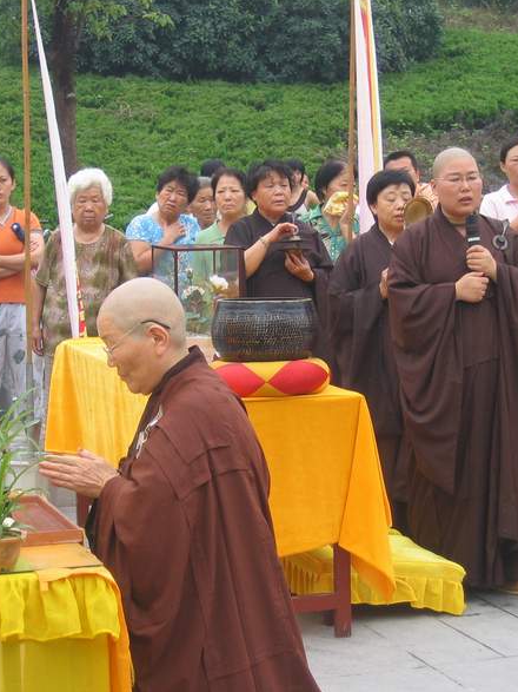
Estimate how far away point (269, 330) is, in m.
4.910
